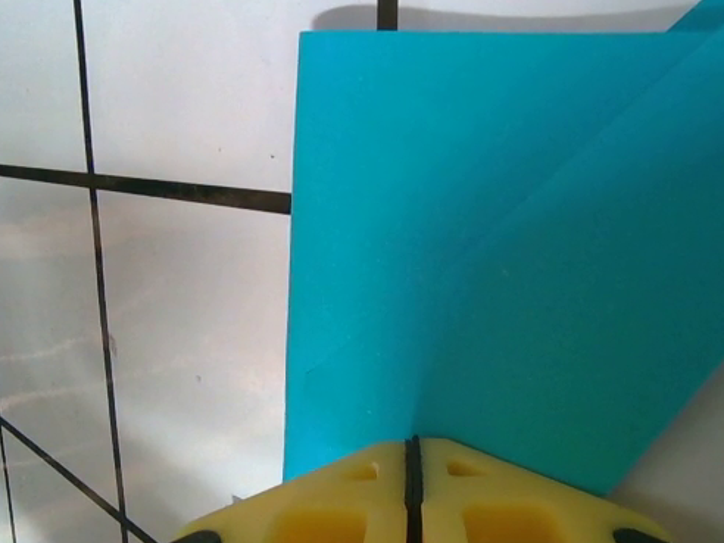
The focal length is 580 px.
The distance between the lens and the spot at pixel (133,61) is 13.3cm.
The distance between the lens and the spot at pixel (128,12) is 13.1cm.
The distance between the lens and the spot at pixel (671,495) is 6.9cm.
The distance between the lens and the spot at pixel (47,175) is 17.3cm.
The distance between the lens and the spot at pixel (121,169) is 14.4cm.
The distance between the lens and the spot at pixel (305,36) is 9.3cm.
